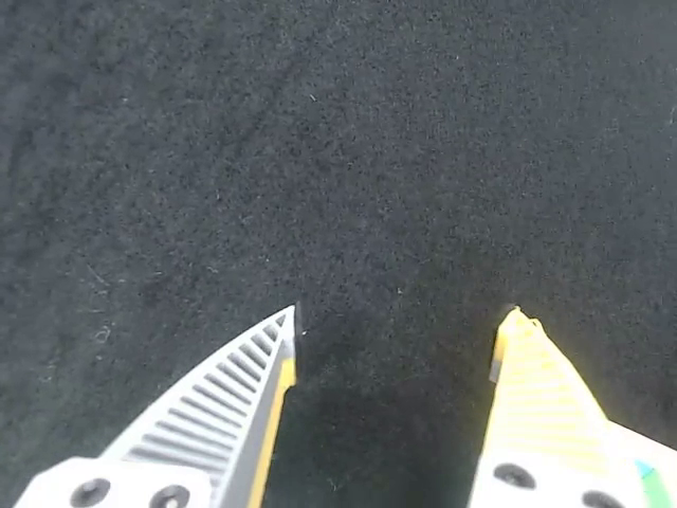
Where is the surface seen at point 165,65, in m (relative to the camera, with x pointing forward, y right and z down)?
(0.179, -0.060, -0.068)

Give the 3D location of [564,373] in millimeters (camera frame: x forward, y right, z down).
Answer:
(105, 51, 27)

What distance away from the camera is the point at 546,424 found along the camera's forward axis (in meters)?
0.09

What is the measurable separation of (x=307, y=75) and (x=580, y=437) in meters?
0.16

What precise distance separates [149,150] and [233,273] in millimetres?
52

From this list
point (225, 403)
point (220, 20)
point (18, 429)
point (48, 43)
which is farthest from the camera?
point (220, 20)

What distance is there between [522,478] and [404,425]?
9.9cm

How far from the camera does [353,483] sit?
0.16m

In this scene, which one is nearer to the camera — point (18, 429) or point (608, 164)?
point (18, 429)

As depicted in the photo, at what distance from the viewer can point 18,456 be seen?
0.14 m

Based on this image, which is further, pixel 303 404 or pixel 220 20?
pixel 220 20

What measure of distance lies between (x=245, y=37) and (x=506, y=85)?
0.12m

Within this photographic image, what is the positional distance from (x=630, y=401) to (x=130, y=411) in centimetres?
19.3

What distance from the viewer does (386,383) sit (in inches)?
6.77

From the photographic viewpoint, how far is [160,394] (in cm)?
15.1

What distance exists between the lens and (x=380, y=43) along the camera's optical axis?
0.690 ft

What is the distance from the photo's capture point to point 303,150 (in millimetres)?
187

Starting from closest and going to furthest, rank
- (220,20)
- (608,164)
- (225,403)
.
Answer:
(225,403) < (220,20) < (608,164)

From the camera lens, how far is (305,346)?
0.549 ft

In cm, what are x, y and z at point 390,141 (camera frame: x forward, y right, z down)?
(19.9, 2.6, -4.4)

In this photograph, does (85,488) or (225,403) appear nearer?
(85,488)

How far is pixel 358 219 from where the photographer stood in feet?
0.61

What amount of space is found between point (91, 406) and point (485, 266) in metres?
0.15
